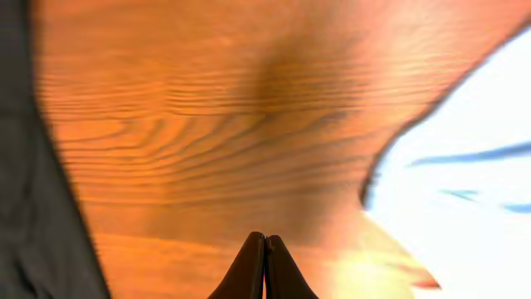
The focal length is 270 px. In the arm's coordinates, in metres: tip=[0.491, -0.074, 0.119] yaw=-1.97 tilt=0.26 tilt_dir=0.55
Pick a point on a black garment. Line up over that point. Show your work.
Black garment: at (48, 262)
Where the gripper would land: (298, 147)
Error right in the picture ≈ -0.282 m
Error up in the picture ≈ -0.160 m
Picture right, in the arm's axes = (cos(yaw), sin(yaw)) = (cos(-1.97), sin(-1.97)) = (-0.389, -0.921)
Picture up, in the arm's axes = (-sin(yaw), cos(yaw)) = (0.921, -0.389)
Move = error right × picture right + error up × picture up = -0.282 × (-0.389, -0.921) + (-0.160) × (0.921, -0.389) = (-0.038, 0.322) m
Goal = tip + move = (0.491, -0.074) + (-0.038, 0.322) = (0.453, 0.248) m
Length of the move = √((-0.038)² + 0.322²) = 0.324 m
Lined up already (within 0.02 m)? 0.324 ≥ 0.02, so no
